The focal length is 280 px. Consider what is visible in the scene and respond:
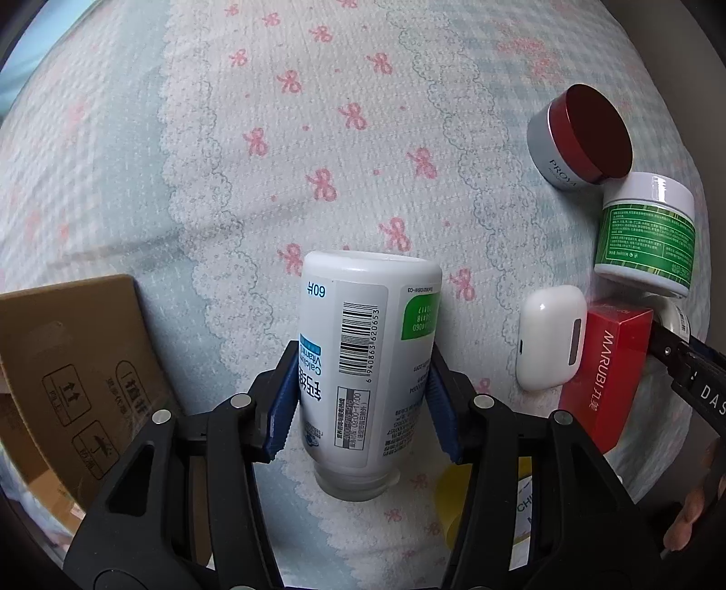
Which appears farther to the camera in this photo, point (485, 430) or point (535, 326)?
point (535, 326)

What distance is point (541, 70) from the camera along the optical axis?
0.363 feet

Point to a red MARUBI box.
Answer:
(604, 368)

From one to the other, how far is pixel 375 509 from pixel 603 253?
212 mm

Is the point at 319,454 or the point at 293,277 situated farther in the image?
the point at 293,277

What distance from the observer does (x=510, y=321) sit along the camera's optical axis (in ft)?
0.412

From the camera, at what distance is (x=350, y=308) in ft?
0.250

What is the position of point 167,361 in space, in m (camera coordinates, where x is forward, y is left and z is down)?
(0.125, 0.111, 0.047)

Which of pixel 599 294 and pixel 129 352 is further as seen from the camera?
pixel 599 294

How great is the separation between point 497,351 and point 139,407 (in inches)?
7.34

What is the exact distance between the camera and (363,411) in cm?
8.0

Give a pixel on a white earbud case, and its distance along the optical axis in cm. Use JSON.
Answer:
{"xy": [549, 336], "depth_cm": 11.1}

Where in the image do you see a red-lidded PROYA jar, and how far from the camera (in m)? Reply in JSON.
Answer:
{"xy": [581, 135], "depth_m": 0.085}

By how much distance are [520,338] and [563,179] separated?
87mm

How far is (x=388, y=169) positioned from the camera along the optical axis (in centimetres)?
11.7

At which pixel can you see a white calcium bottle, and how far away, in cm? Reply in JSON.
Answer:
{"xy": [368, 363], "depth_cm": 7.8}

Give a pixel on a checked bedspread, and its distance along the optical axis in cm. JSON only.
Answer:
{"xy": [318, 135], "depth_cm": 11.4}

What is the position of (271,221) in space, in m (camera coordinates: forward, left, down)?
(0.118, 0.041, -0.025)

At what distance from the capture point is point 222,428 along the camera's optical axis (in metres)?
0.061

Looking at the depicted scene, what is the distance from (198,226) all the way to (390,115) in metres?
0.106

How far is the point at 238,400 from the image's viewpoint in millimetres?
74

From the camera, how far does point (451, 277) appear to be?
0.403 feet

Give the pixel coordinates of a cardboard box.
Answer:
(68, 377)
